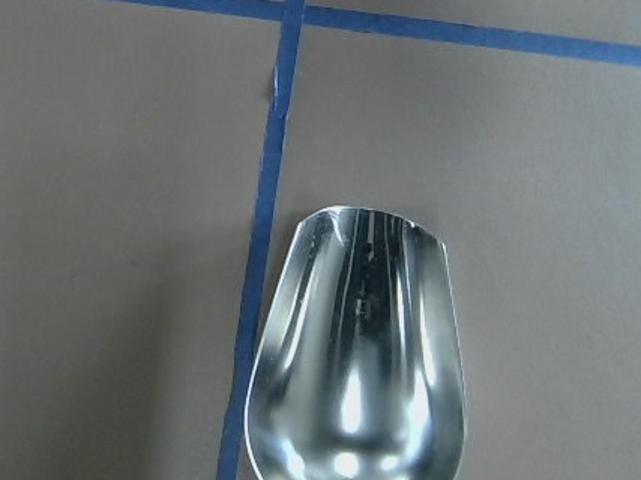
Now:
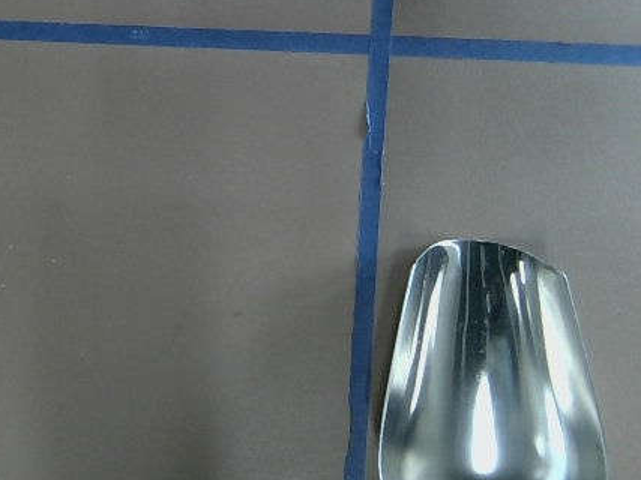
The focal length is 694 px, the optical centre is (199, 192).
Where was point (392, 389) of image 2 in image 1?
[267, 342]
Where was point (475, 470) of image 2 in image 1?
[342, 428]
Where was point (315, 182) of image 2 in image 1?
[220, 140]
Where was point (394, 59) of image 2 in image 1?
[305, 27]
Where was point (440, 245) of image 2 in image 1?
[328, 210]
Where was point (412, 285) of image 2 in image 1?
[294, 248]
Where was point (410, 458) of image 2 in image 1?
[280, 412]
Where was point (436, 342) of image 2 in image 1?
[315, 304]
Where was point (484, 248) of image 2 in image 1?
[373, 216]
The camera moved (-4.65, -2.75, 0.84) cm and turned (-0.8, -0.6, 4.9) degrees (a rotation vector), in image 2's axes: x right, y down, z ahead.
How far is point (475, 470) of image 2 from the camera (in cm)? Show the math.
In image 1: (342, 428)
Lens distortion: small
Without the rotation = (342, 428) rotated by (0.8, 0.6, -4.9) degrees = (368, 404)
Disparity in x = 368 − 475 = -107 px
Pixels from centre = 368 − 199 = 169 px
Depth = (focal length × move right − pixels from centre × move ahead) ÷ disparity = (694 × (-4.65) − 169 × 0.84) ÷ (-107) = (-3227.1 − 141.96) ÷ (-107) = -3369.06 ÷ (-107) = 31.5 cm
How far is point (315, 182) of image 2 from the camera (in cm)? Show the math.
In image 1: (220, 140)
Lens distortion: small
Without the rotation = (220, 140) rotated by (0.8, 0.6, -4.9) degrees = (222, 128)
Disparity in x = 222 − 315 = -93 px
Pixels from centre = 222 − 199 = 23 px
Depth = (focal length × move right − pixels from centre × move ahead) ÷ disparity = (694 × (-4.65) − 23 × 0.84) ÷ (-93) = (-3227.1 − 19.32) ÷ (-93) = -3246.42 ÷ (-93) = 34.9 cm
